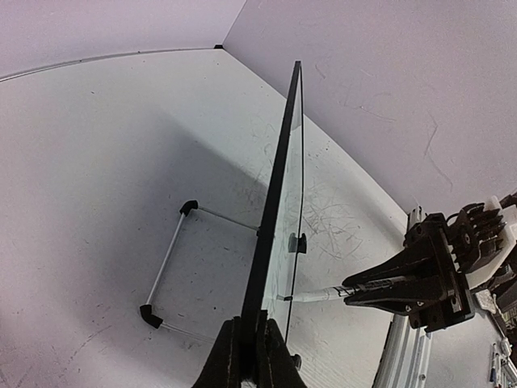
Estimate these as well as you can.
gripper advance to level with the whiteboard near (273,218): 3 cm
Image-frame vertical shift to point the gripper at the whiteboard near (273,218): up
